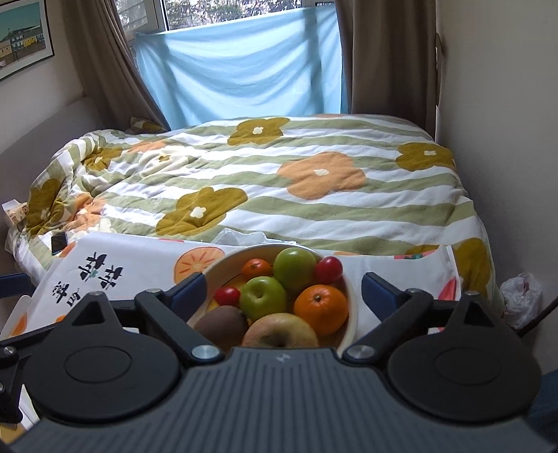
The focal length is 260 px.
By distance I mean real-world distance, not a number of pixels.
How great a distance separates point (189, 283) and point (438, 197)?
2.388ft

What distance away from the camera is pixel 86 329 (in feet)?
0.185

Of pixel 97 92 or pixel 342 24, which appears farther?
pixel 97 92

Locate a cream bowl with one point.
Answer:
[351,303]

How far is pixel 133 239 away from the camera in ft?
1.483

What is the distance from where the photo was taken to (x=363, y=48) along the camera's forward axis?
3.349ft

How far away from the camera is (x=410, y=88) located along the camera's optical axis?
3.676 ft

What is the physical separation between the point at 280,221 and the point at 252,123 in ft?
2.340

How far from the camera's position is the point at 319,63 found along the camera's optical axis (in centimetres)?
128.1

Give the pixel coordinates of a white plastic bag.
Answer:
[519,296]

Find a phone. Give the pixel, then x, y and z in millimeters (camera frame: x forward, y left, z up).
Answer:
[59,243], at (779, 871, -82)

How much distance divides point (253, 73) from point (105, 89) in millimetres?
1049

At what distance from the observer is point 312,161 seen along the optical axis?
90.9cm

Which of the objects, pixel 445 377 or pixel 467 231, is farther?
pixel 467 231

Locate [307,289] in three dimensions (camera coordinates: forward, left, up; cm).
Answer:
(28.2, -3.1, -6.9)

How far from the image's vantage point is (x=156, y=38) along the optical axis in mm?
1219

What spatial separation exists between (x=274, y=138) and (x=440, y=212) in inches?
28.85

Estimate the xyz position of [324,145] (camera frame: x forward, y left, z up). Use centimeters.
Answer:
(97.8, -17.4, 31.1)

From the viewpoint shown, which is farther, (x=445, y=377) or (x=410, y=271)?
(x=410, y=271)

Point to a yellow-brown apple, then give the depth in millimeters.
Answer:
(280, 332), 221 millimeters

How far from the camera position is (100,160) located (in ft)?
3.697
